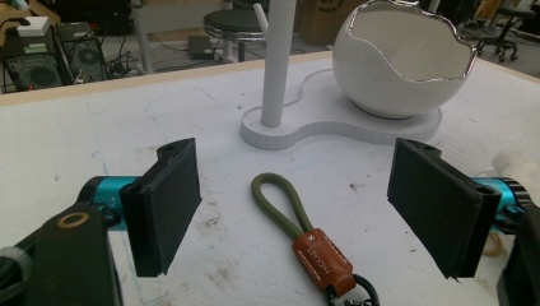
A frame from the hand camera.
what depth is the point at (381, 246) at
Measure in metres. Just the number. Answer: 0.19
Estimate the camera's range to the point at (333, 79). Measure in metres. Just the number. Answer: 0.37
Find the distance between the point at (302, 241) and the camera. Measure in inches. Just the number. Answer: 7
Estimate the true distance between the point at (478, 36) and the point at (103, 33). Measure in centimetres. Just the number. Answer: 396
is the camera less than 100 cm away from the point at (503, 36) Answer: No
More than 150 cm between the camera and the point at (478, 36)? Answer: Yes
